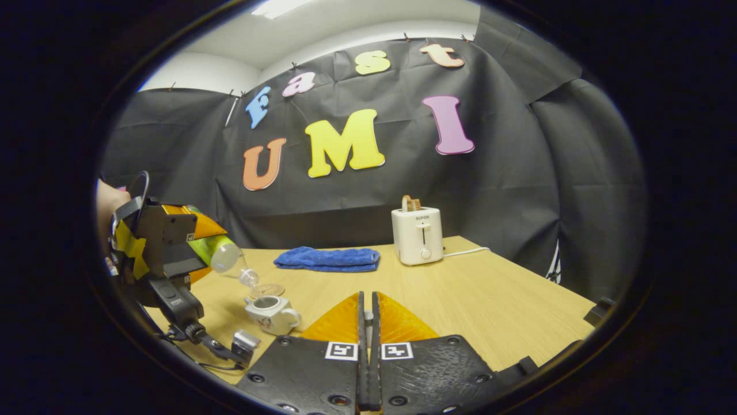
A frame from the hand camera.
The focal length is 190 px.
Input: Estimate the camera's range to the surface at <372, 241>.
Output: Looks like 30.6 in.
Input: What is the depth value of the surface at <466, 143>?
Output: About 24.4 in from the camera.
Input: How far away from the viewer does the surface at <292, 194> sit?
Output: Roughly 33.5 in.
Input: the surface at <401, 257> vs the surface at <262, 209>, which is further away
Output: Looks like the surface at <262, 209>.
